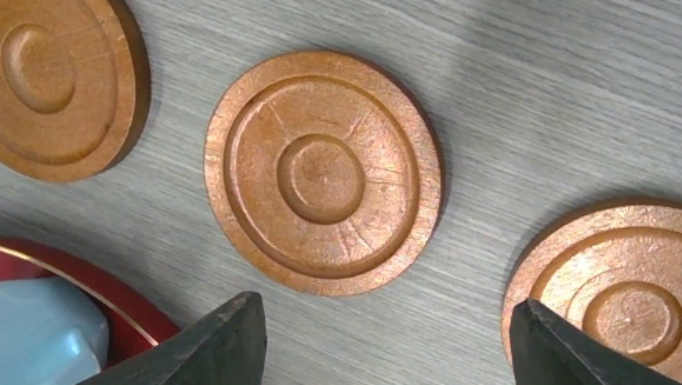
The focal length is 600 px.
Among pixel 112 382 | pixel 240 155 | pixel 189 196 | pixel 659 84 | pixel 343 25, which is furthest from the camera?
pixel 189 196

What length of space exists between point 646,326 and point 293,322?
166 mm

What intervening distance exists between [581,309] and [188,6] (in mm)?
214

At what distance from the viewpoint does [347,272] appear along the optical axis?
27.3cm

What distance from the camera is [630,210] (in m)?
0.23

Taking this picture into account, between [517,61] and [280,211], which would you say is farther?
[280,211]

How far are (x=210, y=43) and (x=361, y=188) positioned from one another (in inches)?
3.62

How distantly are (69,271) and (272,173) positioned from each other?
12.0 cm

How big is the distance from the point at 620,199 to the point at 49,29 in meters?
0.26

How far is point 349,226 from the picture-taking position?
268 millimetres

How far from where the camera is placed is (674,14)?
211 mm

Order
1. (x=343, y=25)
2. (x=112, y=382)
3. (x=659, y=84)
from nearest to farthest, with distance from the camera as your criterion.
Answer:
(x=112, y=382) → (x=659, y=84) → (x=343, y=25)

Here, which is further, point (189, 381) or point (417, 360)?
point (417, 360)

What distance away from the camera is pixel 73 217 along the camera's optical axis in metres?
0.33

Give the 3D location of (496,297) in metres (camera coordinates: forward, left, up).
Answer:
(0.262, -0.070, -0.047)

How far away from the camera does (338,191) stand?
26.7 cm

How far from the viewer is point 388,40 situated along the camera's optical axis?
0.813 ft

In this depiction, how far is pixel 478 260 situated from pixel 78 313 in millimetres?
199

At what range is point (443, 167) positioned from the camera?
0.25 meters

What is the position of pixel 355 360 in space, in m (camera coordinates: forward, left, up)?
(0.296, -0.008, -0.085)

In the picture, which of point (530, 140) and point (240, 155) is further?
point (240, 155)

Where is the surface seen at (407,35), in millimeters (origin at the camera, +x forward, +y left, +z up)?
(245, -28, 63)

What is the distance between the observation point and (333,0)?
251 mm
